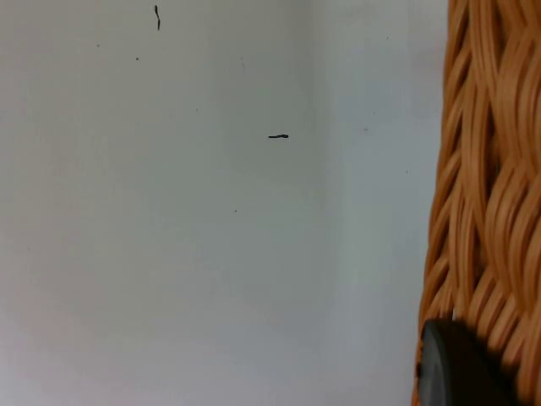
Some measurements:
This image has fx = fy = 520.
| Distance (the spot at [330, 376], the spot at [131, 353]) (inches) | 5.7 |
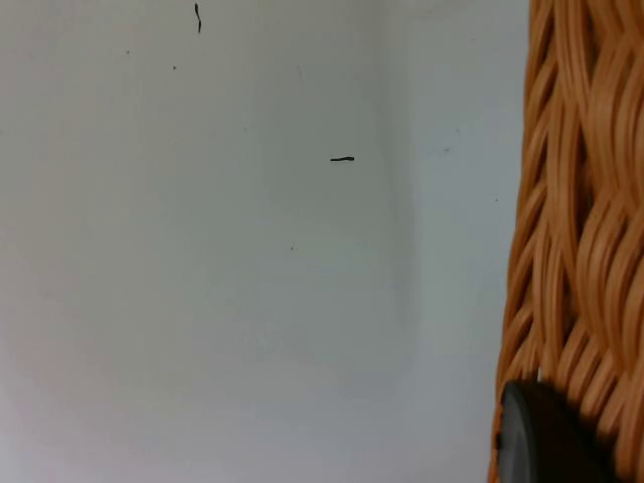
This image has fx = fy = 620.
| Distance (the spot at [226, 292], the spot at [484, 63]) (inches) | 8.2 |
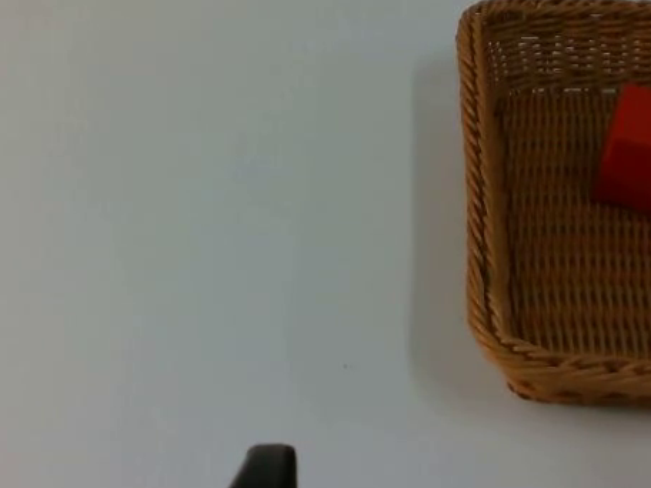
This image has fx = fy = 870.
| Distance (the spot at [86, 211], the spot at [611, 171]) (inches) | 12.3 |
